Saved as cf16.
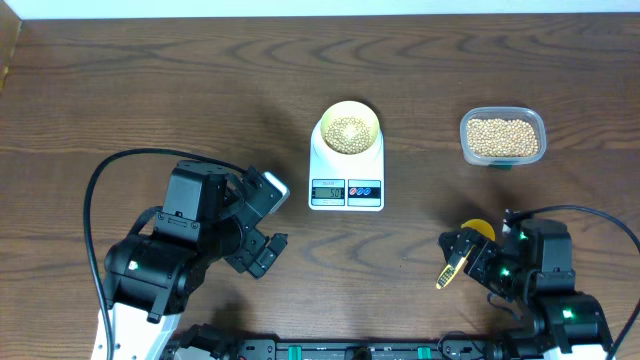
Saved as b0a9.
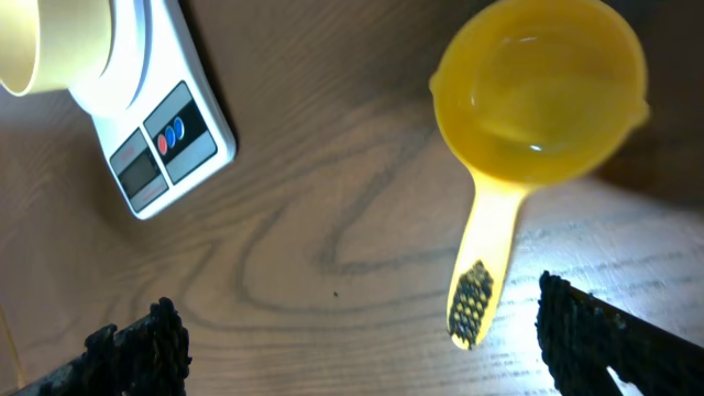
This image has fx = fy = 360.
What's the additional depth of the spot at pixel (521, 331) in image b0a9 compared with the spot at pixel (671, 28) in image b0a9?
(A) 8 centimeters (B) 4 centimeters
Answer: (B)
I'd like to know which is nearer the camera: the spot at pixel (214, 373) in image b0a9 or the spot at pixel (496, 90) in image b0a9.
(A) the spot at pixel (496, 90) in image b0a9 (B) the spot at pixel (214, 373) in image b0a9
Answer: (A)
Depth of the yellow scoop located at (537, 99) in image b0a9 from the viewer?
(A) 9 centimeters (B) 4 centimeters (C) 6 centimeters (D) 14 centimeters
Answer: (D)
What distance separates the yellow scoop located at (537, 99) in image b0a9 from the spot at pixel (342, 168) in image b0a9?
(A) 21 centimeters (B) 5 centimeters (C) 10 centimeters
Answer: (C)
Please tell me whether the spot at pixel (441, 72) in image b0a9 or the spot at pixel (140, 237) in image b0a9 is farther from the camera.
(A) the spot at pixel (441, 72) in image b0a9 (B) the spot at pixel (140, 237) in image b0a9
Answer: (B)
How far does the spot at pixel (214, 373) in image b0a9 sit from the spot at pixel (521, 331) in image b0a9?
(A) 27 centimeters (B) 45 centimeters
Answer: (A)
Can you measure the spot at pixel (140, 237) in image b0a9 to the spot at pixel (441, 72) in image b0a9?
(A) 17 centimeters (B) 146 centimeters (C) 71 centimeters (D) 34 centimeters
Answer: (D)
